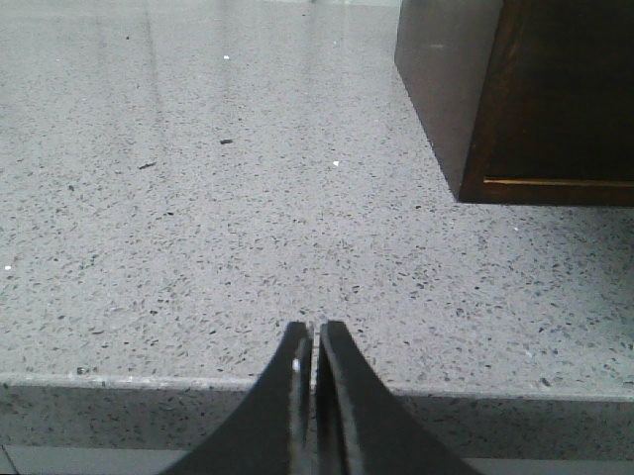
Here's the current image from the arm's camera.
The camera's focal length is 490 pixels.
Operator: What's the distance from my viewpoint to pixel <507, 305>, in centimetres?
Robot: Maybe 19.6 centimetres.
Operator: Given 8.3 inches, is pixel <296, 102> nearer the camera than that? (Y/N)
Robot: N.
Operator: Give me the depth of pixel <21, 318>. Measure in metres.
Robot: 0.184 metres or so.
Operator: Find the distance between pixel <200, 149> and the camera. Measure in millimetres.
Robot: It's about 301 millimetres away.
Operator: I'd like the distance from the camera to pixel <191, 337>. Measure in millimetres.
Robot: The depth is 178 millimetres.
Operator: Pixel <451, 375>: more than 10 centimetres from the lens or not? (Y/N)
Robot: Y.
